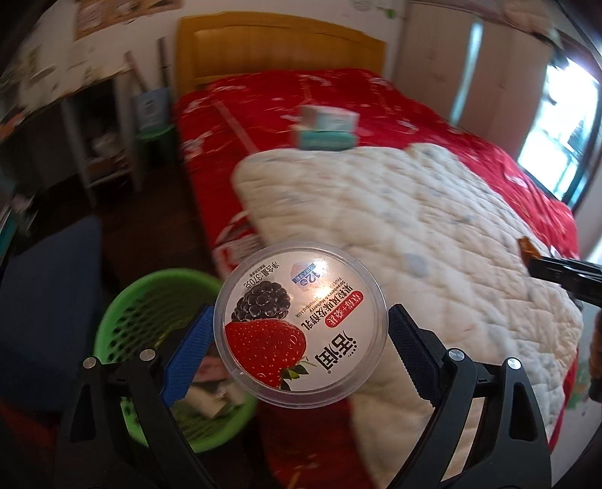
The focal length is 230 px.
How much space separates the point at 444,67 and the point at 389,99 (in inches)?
35.11

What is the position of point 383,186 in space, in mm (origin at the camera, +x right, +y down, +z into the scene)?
(156, -109, 422)

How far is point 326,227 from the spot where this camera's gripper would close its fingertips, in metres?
0.18

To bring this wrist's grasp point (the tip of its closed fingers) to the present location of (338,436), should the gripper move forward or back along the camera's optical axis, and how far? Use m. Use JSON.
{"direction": "forward", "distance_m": 0.045}

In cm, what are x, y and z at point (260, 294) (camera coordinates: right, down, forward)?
(-2.1, 2.6, 11.4)

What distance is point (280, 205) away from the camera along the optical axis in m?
0.35

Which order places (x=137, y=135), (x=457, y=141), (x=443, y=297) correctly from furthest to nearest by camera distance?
(x=137, y=135), (x=457, y=141), (x=443, y=297)

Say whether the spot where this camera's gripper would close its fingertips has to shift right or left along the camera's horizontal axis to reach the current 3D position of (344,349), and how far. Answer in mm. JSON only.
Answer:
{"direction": "right", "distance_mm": 19}

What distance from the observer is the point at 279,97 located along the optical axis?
96.5 centimetres

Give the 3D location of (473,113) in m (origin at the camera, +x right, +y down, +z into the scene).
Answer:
(1.478, -1.120, 1.355)

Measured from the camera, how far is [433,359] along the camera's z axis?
67 millimetres

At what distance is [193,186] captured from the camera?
52.3 cm

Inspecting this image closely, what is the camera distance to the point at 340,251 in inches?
5.04

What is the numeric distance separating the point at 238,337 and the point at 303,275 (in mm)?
46

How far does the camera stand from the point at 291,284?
11.7cm

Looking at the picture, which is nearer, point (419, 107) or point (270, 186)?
point (270, 186)

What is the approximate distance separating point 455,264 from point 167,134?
1.62 metres

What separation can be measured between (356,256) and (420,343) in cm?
18.9

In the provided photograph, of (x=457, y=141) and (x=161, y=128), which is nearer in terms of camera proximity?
(x=457, y=141)

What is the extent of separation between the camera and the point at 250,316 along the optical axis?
10.8cm

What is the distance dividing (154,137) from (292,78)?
949 mm

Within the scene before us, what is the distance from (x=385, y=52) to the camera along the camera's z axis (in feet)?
5.02

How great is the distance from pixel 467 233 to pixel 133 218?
4.606ft

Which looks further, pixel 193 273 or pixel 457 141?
pixel 457 141

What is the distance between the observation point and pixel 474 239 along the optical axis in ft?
1.17

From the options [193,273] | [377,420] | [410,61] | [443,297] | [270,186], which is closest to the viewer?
[377,420]

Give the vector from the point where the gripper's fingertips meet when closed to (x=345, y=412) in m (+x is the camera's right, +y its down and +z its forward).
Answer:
(0.045, 0.141, 0.061)
